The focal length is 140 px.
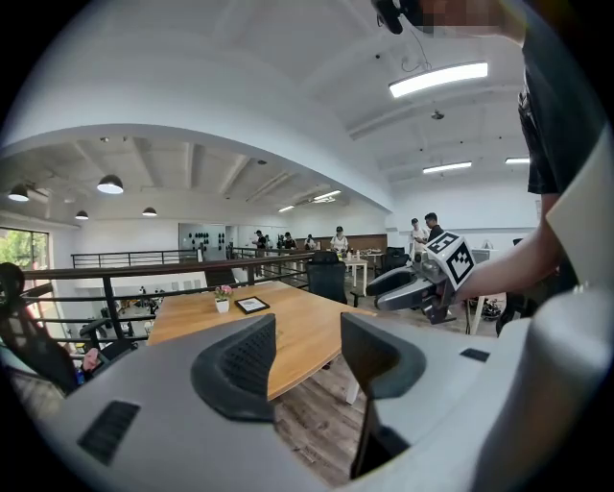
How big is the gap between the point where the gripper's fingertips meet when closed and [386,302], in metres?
0.162

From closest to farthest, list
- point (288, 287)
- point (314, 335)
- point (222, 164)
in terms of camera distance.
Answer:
point (314, 335), point (288, 287), point (222, 164)

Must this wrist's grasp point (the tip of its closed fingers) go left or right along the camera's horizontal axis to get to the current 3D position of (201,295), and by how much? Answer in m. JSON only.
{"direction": "left", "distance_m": 0.778}

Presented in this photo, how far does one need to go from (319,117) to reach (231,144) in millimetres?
1752

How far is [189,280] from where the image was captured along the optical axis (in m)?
4.453

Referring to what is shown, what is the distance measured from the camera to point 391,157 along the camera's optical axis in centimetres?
335.5

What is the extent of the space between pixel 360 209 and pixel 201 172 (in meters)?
5.889

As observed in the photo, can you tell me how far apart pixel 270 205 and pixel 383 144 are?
4.590 m

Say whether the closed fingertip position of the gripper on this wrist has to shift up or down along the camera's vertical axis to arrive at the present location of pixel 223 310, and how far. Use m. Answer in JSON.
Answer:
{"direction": "down", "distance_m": 0.315}

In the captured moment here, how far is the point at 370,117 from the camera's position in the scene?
7.255 feet

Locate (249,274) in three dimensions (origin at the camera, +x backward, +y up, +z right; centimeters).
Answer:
(-134.0, -29.1, -55.6)

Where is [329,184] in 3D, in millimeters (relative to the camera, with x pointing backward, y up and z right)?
(-2332, 1025, 379)

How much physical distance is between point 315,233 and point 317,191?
1.737 m

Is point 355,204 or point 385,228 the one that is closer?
point 385,228

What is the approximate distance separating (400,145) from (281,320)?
4.336 meters

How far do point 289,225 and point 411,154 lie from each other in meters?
5.343

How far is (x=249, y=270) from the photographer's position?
4.397ft

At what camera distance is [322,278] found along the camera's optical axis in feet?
5.663

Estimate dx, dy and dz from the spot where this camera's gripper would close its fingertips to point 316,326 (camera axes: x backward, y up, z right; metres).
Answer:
(-0.506, -0.324, 0.033)

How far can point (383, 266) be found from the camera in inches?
96.03

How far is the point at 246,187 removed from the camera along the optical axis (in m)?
5.455

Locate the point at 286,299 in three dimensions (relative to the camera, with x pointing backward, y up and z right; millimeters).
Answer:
(-952, -376, -142)

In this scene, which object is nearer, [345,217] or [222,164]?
[222,164]

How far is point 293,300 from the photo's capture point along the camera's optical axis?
932 mm

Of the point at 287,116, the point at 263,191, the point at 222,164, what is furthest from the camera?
the point at 263,191

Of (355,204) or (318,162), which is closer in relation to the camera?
(318,162)

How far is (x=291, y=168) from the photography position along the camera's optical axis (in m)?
1.803
